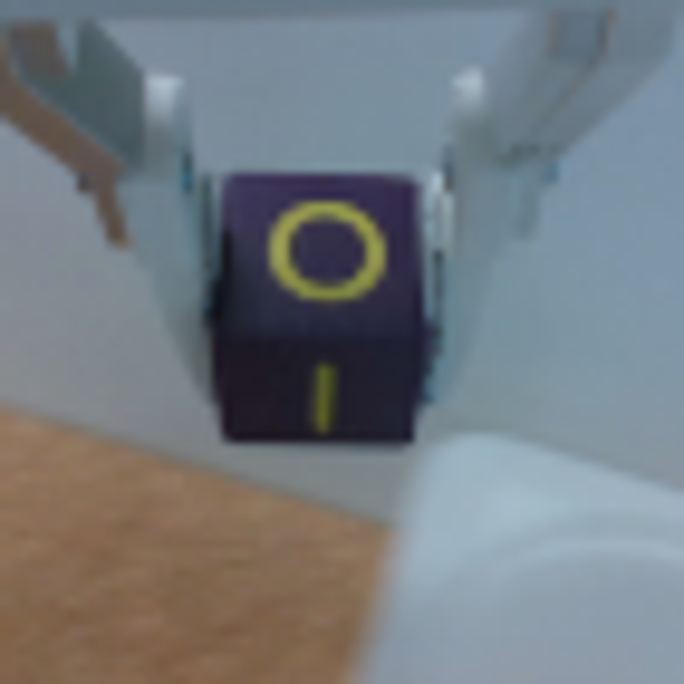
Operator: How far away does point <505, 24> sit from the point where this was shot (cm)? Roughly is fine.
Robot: 31
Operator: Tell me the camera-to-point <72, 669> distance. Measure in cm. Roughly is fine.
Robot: 33
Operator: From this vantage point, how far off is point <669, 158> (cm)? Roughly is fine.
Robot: 31
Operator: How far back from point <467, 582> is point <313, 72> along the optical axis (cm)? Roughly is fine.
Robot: 8
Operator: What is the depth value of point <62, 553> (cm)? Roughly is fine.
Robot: 36
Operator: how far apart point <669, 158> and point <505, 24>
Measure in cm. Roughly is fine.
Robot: 7
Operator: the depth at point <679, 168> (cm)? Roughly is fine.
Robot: 31
